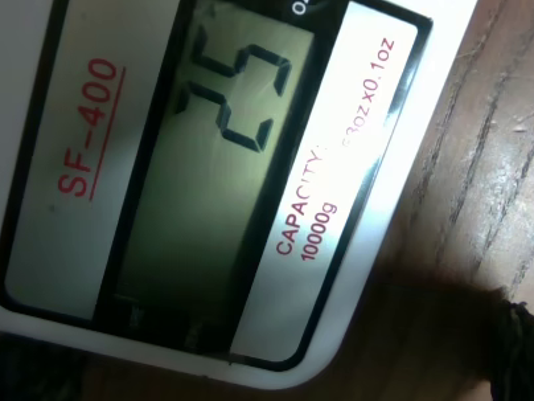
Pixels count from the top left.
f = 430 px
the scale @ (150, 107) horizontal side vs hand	left
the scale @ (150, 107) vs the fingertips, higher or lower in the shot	higher
